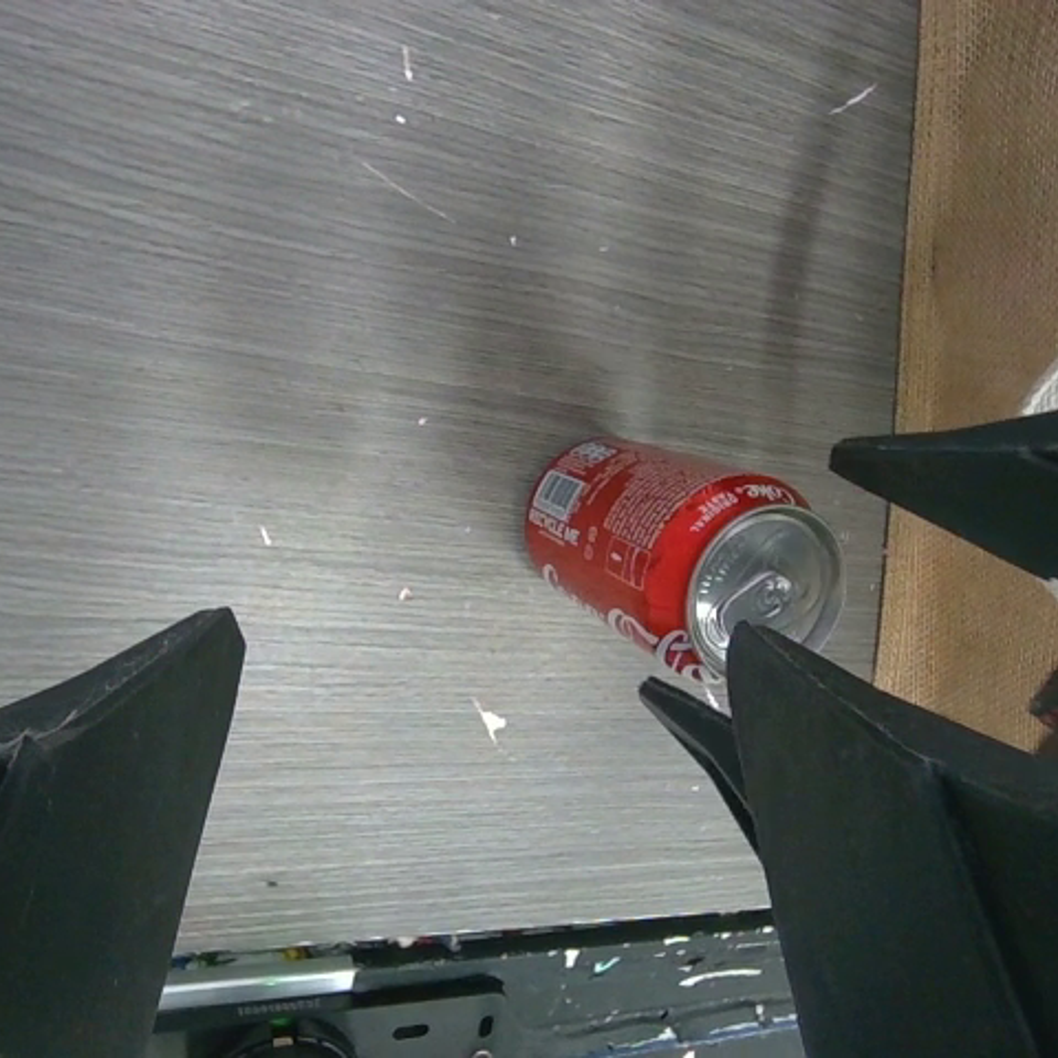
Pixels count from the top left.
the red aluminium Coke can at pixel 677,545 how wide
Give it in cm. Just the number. 6
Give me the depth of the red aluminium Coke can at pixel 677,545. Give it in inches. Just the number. 10
